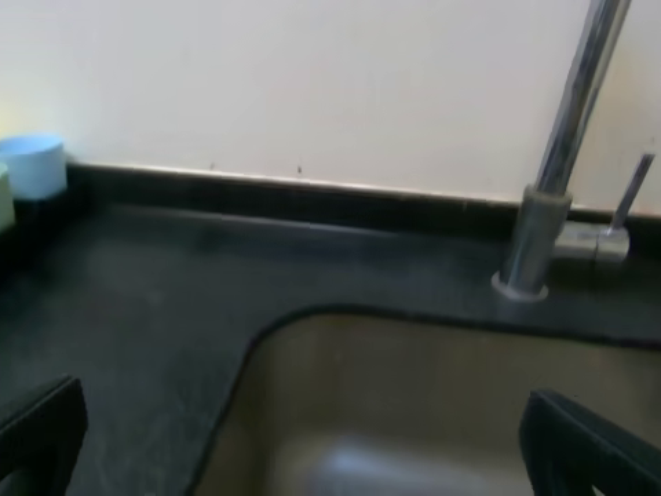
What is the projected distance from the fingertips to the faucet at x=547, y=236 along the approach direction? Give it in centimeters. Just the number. 28.0
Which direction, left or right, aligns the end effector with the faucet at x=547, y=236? right
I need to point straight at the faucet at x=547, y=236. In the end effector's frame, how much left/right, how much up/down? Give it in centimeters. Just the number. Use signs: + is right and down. [20.0, 9.4]
